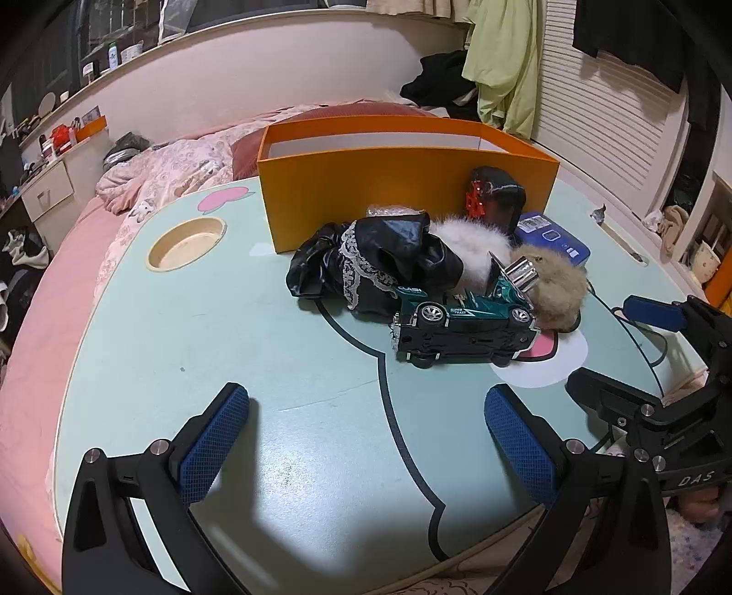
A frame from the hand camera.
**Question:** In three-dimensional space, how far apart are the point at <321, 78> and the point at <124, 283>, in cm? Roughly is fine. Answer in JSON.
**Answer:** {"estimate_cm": 133}

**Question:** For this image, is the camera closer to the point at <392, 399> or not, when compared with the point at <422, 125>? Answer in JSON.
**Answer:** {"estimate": true}

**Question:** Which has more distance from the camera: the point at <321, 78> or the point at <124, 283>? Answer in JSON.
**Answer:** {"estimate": "point at <321, 78>"}

